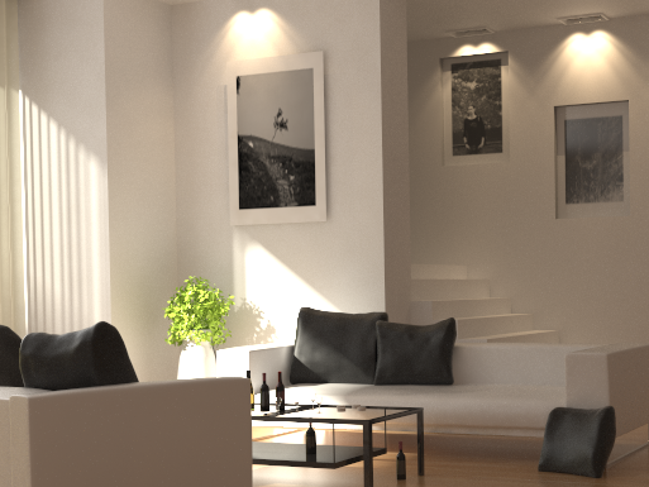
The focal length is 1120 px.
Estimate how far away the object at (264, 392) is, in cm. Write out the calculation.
Edge pixels: (264, 372), (265, 412)
Physical span ≈ 24.9 cm
Span in pixels = sqrt((265 - 264)^2 + (412 - 372)^2) = 40 px
Distance from the camera = focal length * physical span / span in pixels = 1120 * 24.9 / 40 = 697.2 cm
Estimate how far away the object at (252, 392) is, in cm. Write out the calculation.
Edge pixels: (247, 369), (253, 410)
Physical span ≈ 25.6 cm
Span in pixels = sqrt((253 - 247)^2 + (410 - 369)^2) = 41 px
Distance from the camera = focal length * physical span / span in pixels = 1120 * 25.6 / 41 = 699.3 cm
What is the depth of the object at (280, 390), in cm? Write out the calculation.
Edge pixels: (280, 371), (280, 413)
Physical span ≈ 26.3 cm
Span in pixels = 413 - 371 = 42 px
Distance from the camera = focal length * physical span / span in pixels = 1120 * 26.3 / 42 = 701.3 cm
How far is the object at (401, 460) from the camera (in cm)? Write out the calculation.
Edge pixels: (400, 441), (401, 480)
Physical span ≈ 24.0 cm
Span in pixels = sqrt((401 - 400)^2 + (480 - 441)^2) = 39 px
Distance from the camera = focal length * physical span / span in pixels = 1120 * 24.0 / 39 = 689.2 cm
